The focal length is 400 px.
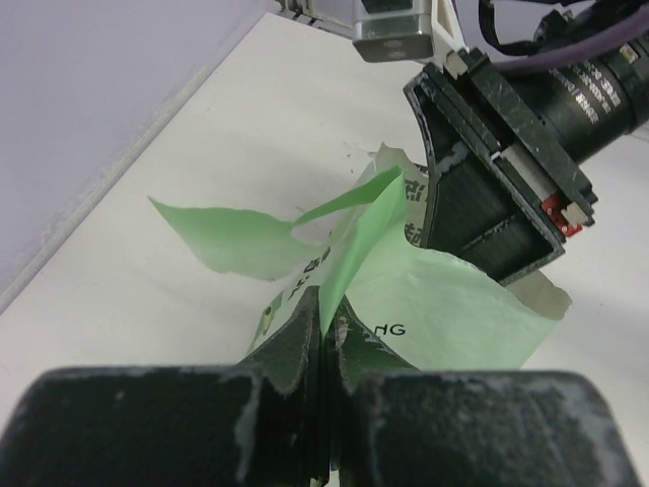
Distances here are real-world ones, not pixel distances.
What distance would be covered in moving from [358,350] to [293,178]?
411 millimetres

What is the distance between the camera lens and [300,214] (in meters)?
0.461

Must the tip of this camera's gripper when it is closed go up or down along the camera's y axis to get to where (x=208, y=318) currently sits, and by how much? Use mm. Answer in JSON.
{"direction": "down", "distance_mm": 60}

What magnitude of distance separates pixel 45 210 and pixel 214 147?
202mm

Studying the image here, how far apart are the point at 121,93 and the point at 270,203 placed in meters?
0.213

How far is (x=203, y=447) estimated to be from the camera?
30mm

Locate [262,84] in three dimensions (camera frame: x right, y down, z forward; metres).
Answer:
(-0.095, -0.219, 0.546)

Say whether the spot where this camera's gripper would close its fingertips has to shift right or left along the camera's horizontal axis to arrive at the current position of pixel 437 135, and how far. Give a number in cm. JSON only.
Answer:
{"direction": "right", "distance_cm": 5.0}

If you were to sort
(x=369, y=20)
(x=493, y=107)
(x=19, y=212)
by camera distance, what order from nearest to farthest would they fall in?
(x=493, y=107) → (x=369, y=20) → (x=19, y=212)

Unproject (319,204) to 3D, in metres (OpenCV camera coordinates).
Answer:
(-0.013, -0.045, 0.465)

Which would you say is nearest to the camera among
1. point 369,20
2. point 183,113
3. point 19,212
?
point 369,20

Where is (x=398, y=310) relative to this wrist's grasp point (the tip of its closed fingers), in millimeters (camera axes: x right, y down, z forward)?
(34, 12, 35)

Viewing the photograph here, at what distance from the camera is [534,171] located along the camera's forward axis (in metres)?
0.166

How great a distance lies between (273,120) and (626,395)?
488mm

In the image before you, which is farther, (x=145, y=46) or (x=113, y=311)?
(x=145, y=46)

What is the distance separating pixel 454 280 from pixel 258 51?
51.9 cm

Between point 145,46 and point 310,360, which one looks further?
point 145,46

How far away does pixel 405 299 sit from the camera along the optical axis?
0.602 ft

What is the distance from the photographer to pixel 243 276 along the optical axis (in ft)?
1.421

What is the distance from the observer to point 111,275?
0.443 m

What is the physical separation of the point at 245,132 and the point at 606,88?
42.7cm

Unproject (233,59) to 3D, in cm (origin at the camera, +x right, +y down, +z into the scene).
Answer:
(-14.0, -26.5, 56.9)

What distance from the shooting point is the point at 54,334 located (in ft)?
1.374

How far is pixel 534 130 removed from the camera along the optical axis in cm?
15.8

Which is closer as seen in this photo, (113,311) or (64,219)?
(113,311)

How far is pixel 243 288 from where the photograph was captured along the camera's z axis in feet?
1.402

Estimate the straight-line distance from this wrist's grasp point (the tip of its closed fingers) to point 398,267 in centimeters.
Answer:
4.2
